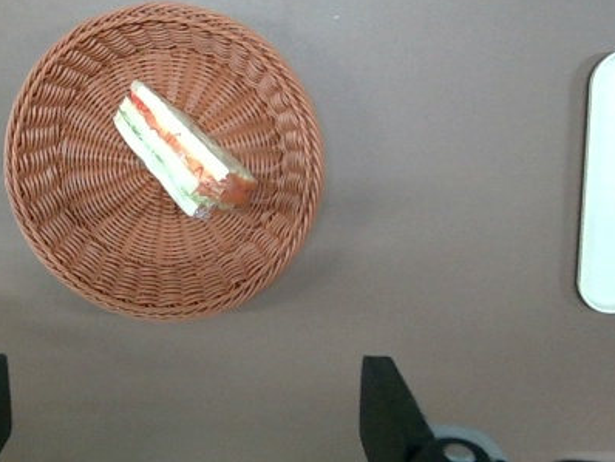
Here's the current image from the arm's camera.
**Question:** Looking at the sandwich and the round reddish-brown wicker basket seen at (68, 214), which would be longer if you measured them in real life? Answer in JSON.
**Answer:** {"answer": "round reddish-brown wicker basket"}

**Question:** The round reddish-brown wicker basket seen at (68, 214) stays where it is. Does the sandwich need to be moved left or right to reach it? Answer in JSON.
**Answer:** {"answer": "left"}

